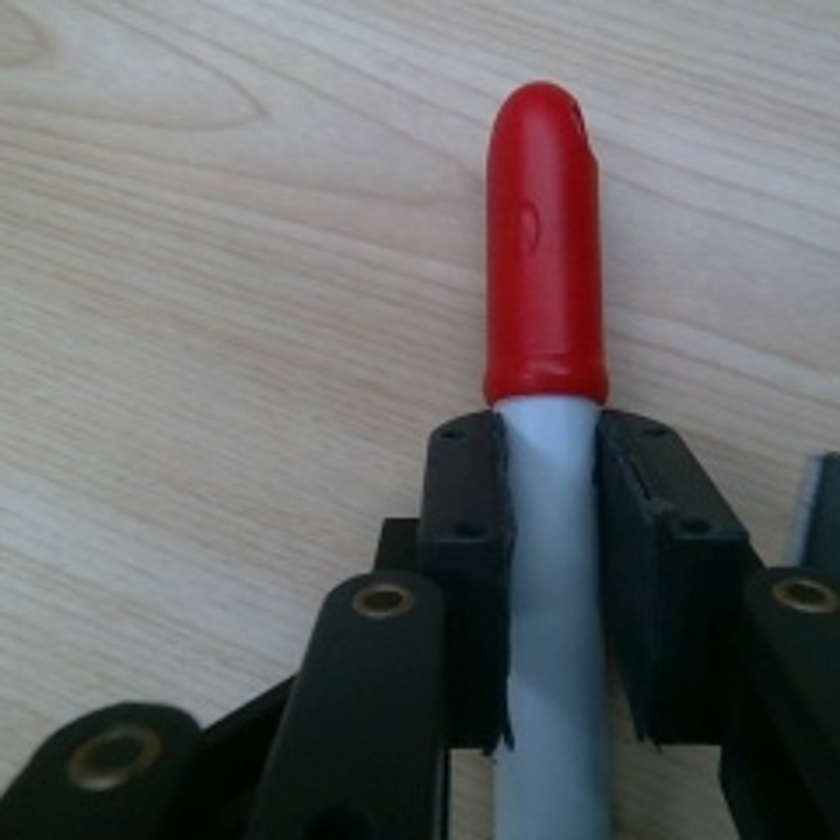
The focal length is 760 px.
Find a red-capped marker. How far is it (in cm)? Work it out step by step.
Position in the image: (547, 351)
Opposite edges: (488, 243), (596, 243)
Apparent span = 596 - 488 = 108 px
Real span ≈ 1.3 cm
Depth = focal length · real span / apparent span = 760 · 1.3 / 108 = 9.1 cm
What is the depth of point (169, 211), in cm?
12.1
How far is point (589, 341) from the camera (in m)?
0.09
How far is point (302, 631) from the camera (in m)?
0.11
